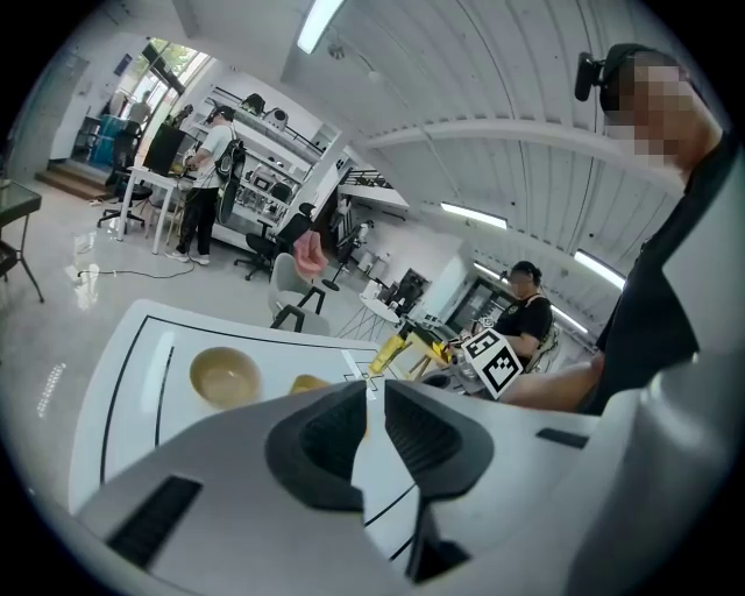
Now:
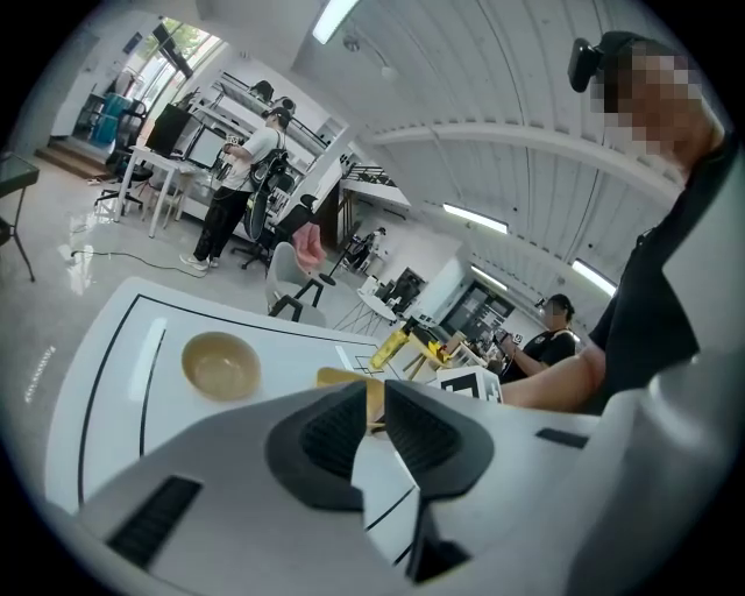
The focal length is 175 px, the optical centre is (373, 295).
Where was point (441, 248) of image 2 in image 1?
[443, 247]
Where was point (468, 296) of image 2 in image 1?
[473, 293]
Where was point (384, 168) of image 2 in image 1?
[380, 171]
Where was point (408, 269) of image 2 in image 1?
[410, 270]
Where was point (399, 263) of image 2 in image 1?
[402, 265]
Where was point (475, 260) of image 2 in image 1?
[477, 256]
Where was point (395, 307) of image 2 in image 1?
[399, 309]
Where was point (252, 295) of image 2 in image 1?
[255, 306]
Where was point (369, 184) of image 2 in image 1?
[367, 188]
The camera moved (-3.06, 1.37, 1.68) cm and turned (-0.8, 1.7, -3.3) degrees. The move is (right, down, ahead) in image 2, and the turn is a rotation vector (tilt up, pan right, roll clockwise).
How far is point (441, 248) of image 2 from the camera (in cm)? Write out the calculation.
In image 1: (443, 247)
Lens distortion: small
Corrected for the turn = (443, 247) rotated by (0.8, -1.7, 3.3) degrees = (440, 249)
Shift in x = 440 - 441 = -1 px, too small to triangulate
Depth: about 441.8 cm
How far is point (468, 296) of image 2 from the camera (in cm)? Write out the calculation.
In image 1: (473, 293)
Lens distortion: too large to triangulate
Depth: about 475.7 cm
